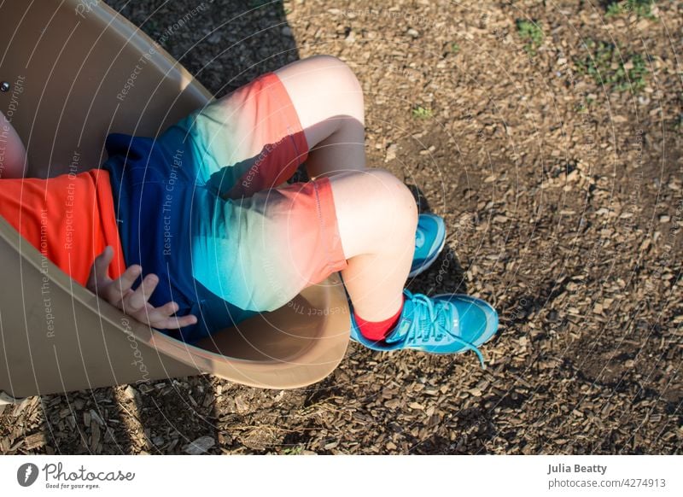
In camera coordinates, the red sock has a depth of 1.45 m.
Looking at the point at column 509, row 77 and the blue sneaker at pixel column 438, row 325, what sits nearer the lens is the blue sneaker at pixel column 438, row 325.
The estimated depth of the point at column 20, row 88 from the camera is 1.46 m.
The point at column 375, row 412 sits 1.47 m from the camera.
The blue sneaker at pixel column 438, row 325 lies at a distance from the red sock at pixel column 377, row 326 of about 0.09 m.
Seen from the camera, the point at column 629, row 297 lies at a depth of 1.57 m.
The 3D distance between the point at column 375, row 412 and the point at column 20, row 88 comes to 0.65 m.
